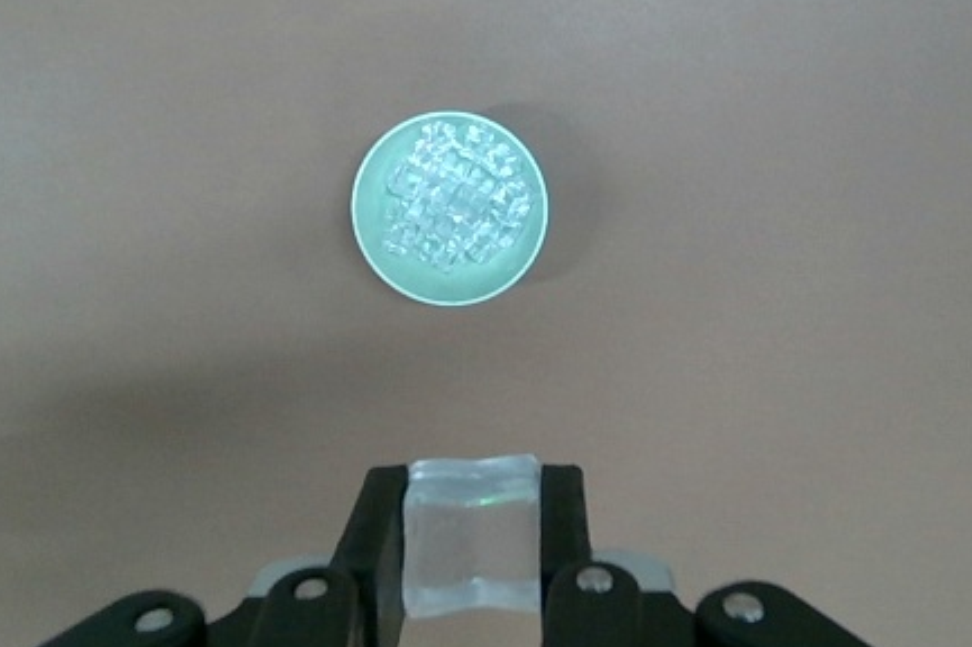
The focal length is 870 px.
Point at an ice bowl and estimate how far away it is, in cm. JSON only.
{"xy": [456, 210], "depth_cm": 62.1}
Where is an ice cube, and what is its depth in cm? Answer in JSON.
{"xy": [470, 535], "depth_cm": 15.1}
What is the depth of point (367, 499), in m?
0.144
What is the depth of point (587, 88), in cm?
63.4
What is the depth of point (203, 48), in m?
0.634
